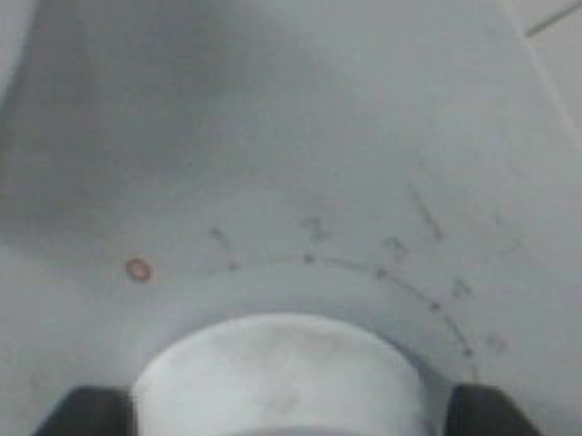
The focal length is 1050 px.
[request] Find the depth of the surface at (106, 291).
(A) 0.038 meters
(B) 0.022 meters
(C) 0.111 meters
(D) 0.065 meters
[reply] (C)
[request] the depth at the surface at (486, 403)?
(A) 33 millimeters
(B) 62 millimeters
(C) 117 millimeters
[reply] (C)
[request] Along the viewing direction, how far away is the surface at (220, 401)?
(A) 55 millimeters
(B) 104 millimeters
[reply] (B)
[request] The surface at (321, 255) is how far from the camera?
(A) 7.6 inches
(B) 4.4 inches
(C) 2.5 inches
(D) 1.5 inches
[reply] (B)
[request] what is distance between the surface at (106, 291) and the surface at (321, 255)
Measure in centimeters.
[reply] 2.3 centimeters.
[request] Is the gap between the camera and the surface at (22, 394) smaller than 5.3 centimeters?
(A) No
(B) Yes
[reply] (A)
